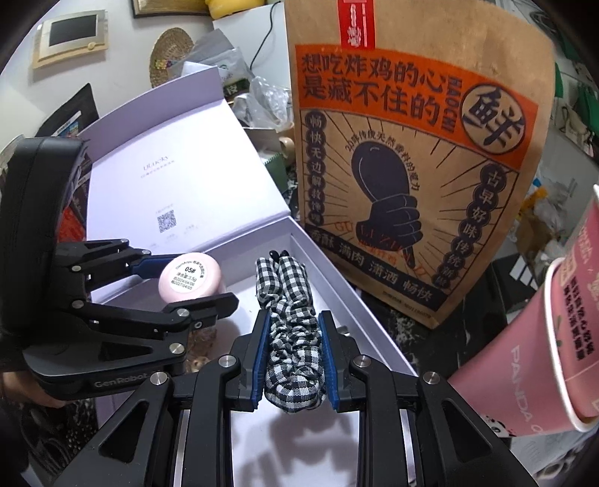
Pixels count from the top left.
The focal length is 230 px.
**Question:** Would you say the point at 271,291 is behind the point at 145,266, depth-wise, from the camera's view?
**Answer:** no

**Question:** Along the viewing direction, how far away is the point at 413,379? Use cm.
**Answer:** 6.8 cm or so.

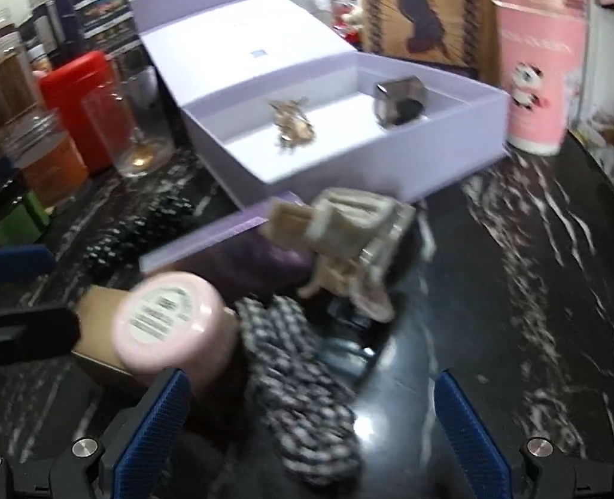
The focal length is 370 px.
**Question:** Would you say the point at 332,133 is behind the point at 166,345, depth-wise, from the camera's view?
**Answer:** yes

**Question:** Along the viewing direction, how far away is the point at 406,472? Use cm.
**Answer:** 12.8 cm or so.

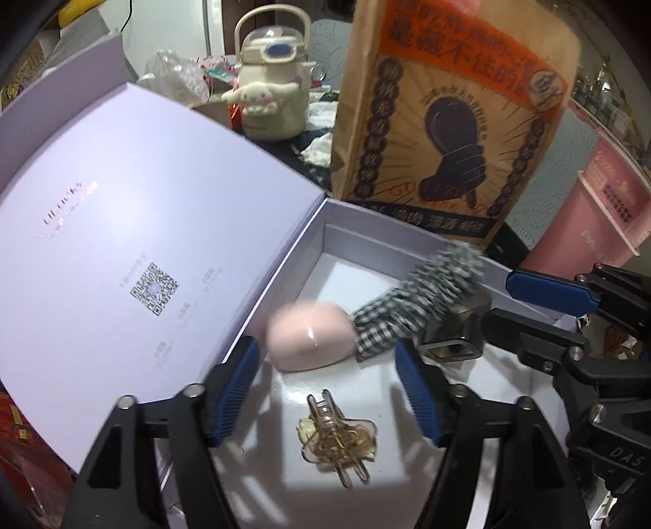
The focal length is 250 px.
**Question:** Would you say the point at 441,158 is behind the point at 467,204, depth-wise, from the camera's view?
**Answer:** no

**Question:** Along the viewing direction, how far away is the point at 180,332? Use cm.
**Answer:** 9.7 cm or so.

